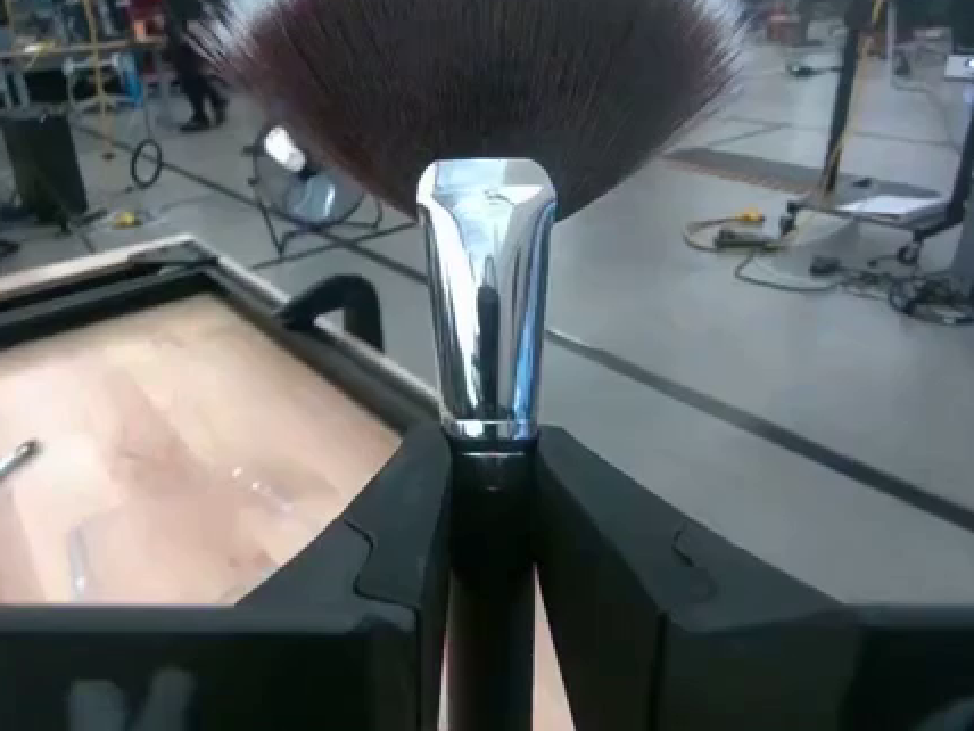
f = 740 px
> Figure out the length of the silver ferrule at [485, 196]. Round it.
0.04 m
> How far is the silver ferrule at [485, 196] to the black-handled brush at [479, 51]? Round it.
0.02 m
> Could you tell me whether the silver ferrule at [485, 196] would fit into a gap 0.03 m wide? Return a boolean.
true
